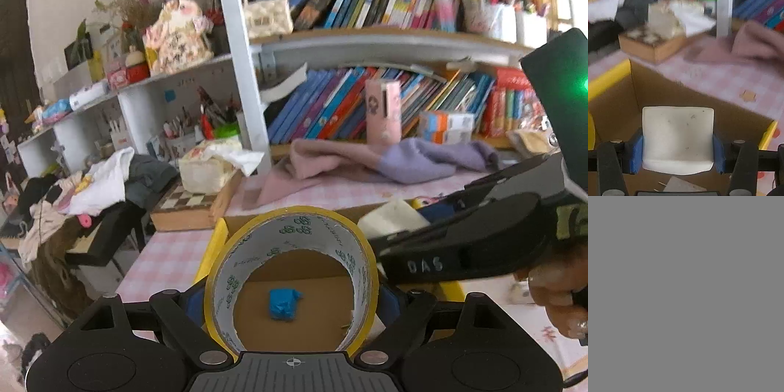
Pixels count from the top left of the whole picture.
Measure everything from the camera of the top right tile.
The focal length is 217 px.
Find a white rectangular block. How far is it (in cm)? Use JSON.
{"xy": [678, 138], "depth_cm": 12.8}
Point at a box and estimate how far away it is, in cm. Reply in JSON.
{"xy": [603, 80], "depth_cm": 30.0}
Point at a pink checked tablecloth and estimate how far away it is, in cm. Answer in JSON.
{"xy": [742, 79], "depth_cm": 46.4}
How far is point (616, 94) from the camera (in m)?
0.33
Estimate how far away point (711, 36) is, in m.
0.65
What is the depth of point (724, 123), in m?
0.26
